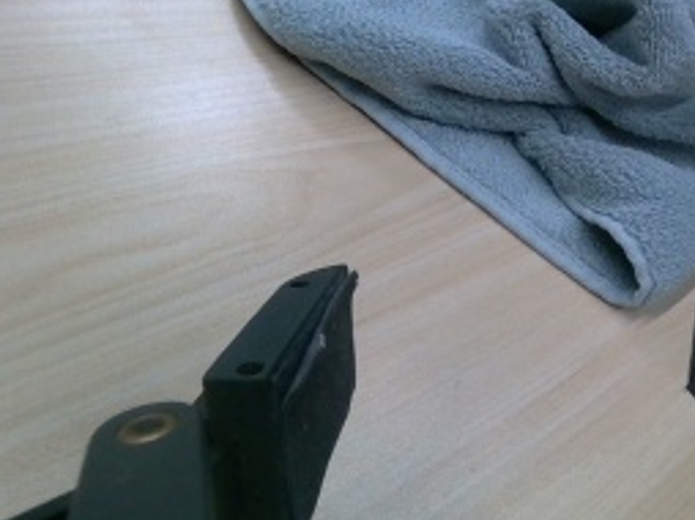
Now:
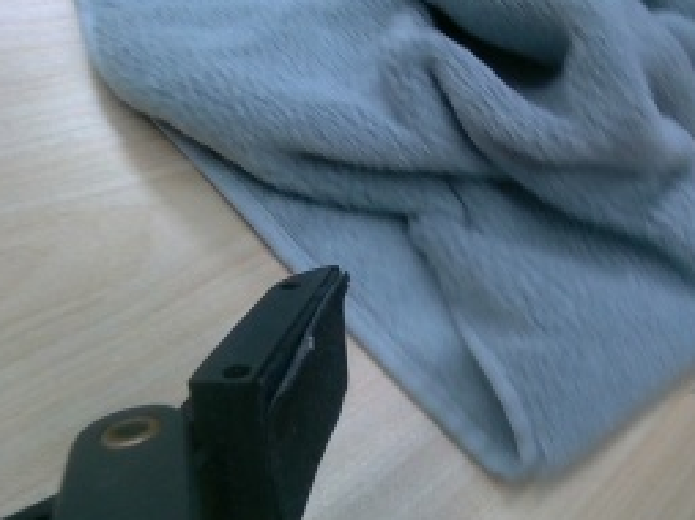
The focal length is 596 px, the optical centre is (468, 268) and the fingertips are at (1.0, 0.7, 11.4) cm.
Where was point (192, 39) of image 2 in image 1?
out of view
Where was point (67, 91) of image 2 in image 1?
[230, 52]
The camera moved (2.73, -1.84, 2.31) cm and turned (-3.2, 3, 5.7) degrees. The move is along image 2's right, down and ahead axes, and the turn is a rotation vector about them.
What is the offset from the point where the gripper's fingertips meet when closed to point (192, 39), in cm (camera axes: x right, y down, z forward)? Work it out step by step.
In image 1: out of view, so can't triangulate
Depth by eye ≈ 21.0 cm
Right of the camera ≈ -9.8 cm
Down from the camera ≈ -8.2 cm
Offset = (right, down, depth) - fingertips = (-9.8, -8.2, 21.0) - (1.0, 0.7, 11.4) = (-10.8, -8.9, 9.6) cm
Between the fingers? no
